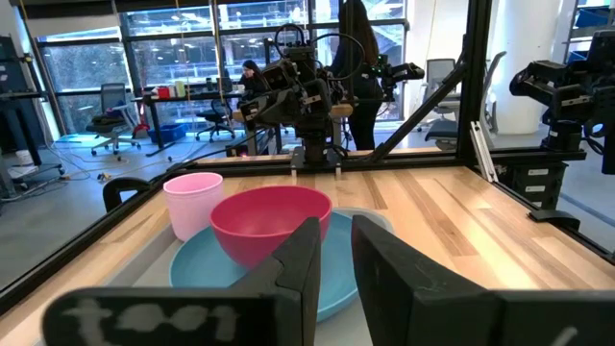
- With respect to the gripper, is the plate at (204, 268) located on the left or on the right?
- left
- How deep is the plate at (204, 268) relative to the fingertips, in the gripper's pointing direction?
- 240 millimetres
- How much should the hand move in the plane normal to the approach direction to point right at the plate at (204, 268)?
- 148 millimetres to the left, then 194 millimetres down
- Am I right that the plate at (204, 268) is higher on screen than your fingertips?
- no
